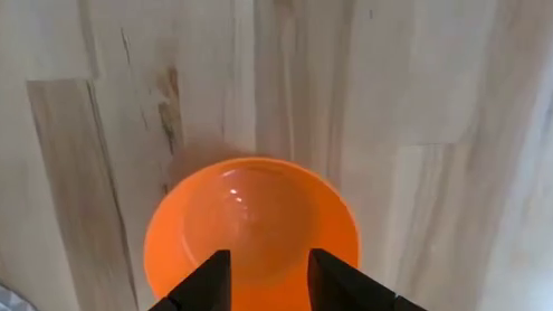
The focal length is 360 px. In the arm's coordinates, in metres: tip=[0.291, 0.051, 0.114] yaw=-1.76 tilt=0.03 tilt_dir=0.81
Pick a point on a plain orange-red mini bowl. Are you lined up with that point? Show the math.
Plain orange-red mini bowl: pixel (253, 206)
Where the gripper would land: (262, 169)
Gap right in the picture: about -0.005 m
Gap up in the picture: about -0.026 m
Picture right, in the arm's axes = (cos(yaw), sin(yaw)) = (cos(-1.76), sin(-1.76)) = (-0.188, -0.982)
Picture up, in the arm's axes = (-sin(yaw), cos(yaw)) = (0.982, -0.188)
Move = gap right * picture right + gap up * picture up = -0.005 * (-0.188, -0.982) + (-0.026) * (0.982, -0.188) = (-0.025, 0.010) m
Goal = tip + move = (0.291, 0.051) + (-0.025, 0.010) = (0.266, 0.061) m
Length of the move = sqrt((-0.025)^2 + 0.010^2) = 0.027 m
Lined up (within 0.02 m)? 0.027 >= 0.02, so no
